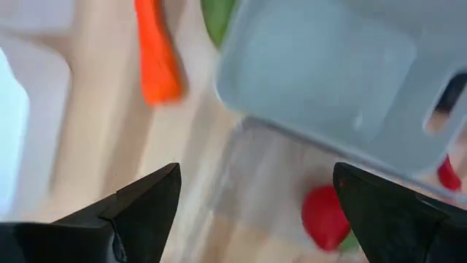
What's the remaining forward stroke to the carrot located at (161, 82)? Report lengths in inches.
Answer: I'd say 5 in.
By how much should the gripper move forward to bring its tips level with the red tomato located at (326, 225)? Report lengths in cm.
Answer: 9 cm or so.
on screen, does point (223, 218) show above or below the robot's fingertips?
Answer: In the photo, point (223, 218) is below the robot's fingertips.
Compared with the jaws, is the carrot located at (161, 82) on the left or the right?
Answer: left
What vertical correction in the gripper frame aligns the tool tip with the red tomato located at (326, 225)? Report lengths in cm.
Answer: Go 10 cm down.
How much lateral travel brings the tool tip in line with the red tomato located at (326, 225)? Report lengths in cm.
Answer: I'd say 8 cm right.
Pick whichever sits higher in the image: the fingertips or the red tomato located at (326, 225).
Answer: The fingertips are higher in the image.
